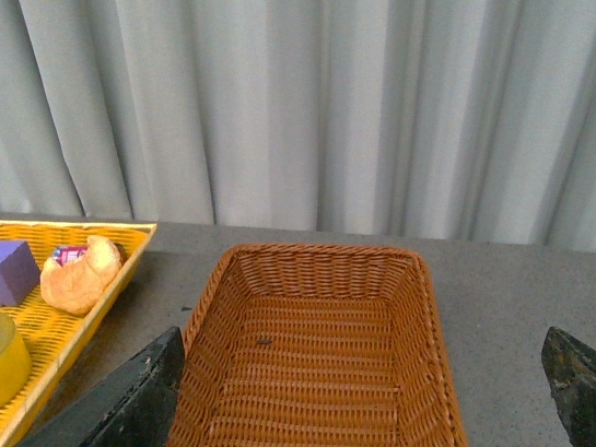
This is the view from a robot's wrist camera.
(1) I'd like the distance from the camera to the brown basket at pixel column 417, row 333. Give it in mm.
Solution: Depth: 423 millimetres.
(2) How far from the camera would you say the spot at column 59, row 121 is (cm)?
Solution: Its depth is about 65.5 centimetres.
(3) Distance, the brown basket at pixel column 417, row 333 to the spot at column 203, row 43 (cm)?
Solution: I'd say 47.3 centimetres.
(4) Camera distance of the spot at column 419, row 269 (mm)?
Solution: Approximately 480 millimetres.
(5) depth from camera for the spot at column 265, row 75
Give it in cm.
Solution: The spot at column 265, row 75 sits about 59.5 centimetres away.
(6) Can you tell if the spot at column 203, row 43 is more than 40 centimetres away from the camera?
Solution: yep
